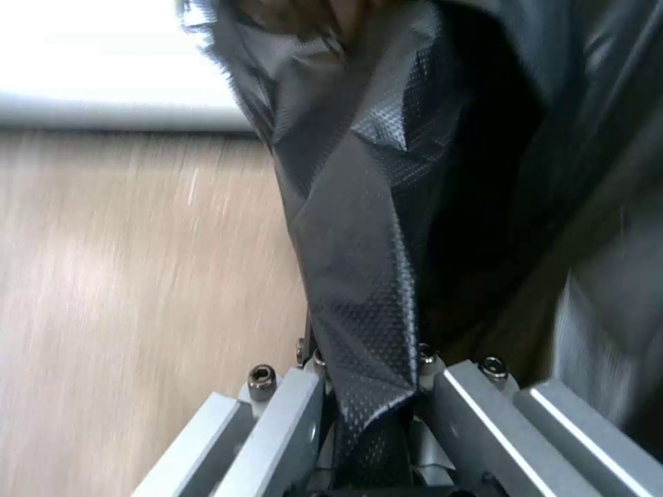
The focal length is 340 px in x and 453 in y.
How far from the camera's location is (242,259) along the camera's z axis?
39.4 centimetres

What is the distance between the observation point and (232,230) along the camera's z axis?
0.393 m

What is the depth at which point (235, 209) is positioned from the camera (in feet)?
1.316

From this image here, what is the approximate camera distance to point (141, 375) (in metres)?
0.363
